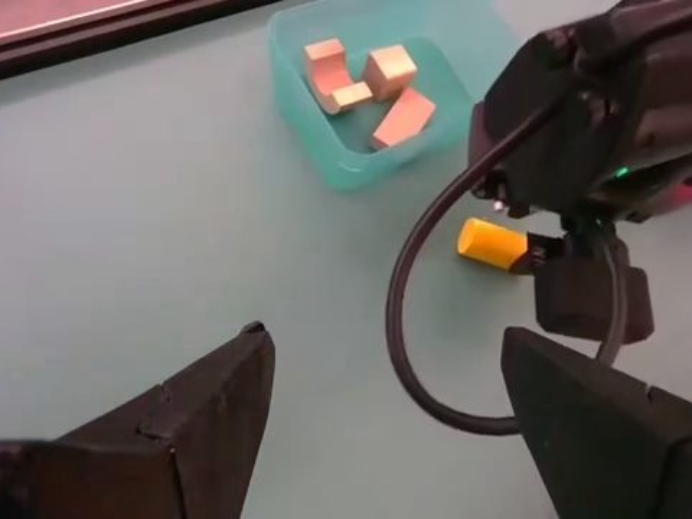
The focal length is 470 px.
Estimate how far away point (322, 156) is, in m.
0.34
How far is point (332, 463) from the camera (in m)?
0.30
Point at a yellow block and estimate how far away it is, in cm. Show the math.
Position in the image: (490, 244)
Edges: (486, 263), (498, 226)
Size in the image = sqrt((498 - 486)^2 + (263 - 226)^2) = 39 px
True size: about 2.9 cm
Distance from the camera = focal length * true size / size in the image = 470 * 2.9 / 39 = 34.9 cm
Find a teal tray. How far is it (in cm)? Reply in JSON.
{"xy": [457, 38], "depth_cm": 41.2}
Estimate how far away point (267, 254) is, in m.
0.34
